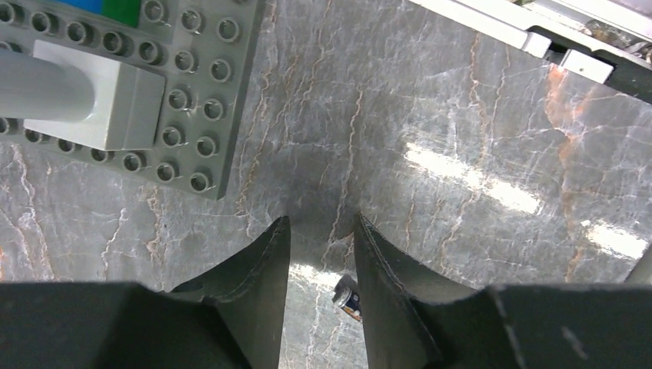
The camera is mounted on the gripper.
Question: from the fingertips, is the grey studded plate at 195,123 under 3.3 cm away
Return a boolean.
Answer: false

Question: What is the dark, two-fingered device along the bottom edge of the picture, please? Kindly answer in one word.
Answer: Gripper

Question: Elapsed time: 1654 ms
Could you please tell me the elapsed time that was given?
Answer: The elapsed time given is 1654 ms.

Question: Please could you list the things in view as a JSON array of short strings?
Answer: ["grey studded plate", "white block", "grey cylindrical part", "blue piece", "green piece", "dark gripper fingers", "small dark object", "white-edged object with a black section", "grey marble-patterned surface"]

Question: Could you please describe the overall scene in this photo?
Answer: The photo looks down on a grey, marble-patterned surface with pale veins and bright reflections of light. A grey studded toy-brick plate with a white block and a grey cylindrical part on it sits at the upper left, and part of a white-edged object with a black section is at the upper right. Two dark gripper fingers reach in from the bottom, with a small dark object between them.

